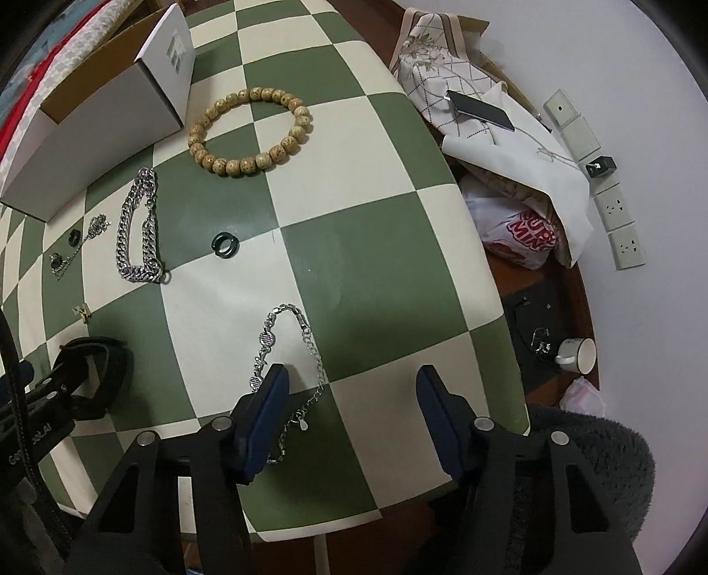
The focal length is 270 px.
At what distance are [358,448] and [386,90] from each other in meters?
0.22

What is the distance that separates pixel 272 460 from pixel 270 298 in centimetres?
8.5

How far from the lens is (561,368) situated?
53.8 cm

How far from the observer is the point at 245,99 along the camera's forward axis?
138 mm

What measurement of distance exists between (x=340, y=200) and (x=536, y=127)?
62.1cm

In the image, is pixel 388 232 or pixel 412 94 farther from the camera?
pixel 412 94

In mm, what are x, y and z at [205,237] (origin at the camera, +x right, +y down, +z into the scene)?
(-79, -34, 130)

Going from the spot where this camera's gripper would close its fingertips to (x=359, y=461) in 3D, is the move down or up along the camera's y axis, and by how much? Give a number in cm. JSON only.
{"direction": "down", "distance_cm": 4.7}

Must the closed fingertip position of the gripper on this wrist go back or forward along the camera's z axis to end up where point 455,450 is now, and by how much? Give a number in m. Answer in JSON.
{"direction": "back", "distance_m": 0.061}

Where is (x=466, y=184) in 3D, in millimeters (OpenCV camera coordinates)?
(260, -266, 548)

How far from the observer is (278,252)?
0.13 meters

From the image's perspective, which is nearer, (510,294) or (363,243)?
(363,243)

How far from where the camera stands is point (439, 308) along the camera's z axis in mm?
134

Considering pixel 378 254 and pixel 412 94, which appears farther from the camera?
pixel 412 94

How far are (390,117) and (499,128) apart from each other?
470mm

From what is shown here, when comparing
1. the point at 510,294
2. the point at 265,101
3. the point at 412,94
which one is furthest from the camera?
the point at 510,294

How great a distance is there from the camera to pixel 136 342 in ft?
0.40

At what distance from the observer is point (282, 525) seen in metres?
0.12

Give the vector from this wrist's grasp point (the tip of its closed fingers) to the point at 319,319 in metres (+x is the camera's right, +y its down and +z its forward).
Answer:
(-0.017, -0.027, 0.000)

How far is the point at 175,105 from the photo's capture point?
115mm

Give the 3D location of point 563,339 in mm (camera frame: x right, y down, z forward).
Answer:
(573, 106, 576)

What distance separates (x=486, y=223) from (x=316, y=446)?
0.55 meters

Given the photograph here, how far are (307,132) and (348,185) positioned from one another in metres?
0.05

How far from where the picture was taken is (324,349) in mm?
128

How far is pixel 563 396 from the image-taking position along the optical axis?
55.9 centimetres

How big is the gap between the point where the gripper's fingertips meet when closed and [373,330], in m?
0.02

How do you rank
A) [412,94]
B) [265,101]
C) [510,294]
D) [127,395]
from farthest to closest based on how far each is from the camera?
[510,294] > [412,94] > [265,101] > [127,395]
